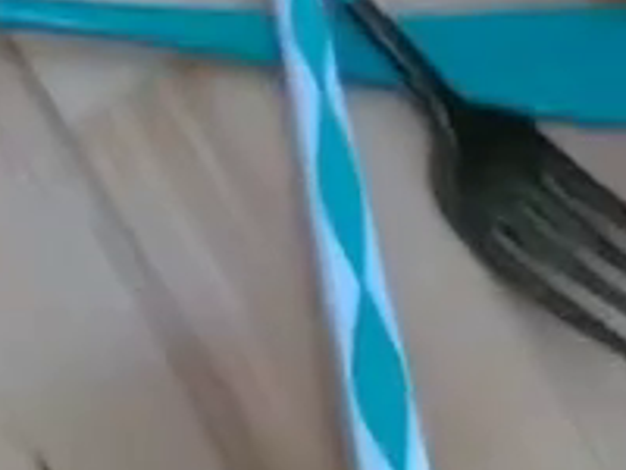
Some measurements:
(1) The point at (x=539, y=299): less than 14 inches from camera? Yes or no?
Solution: Yes
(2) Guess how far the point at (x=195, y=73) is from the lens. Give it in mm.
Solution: Depth: 162 millimetres.
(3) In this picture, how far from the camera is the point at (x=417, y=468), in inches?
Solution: Close to 5.7 inches.
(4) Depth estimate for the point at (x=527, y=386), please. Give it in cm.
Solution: 16.3 centimetres or so.
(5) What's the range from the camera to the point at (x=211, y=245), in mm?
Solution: 158 millimetres.
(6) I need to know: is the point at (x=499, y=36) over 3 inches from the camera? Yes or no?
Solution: Yes
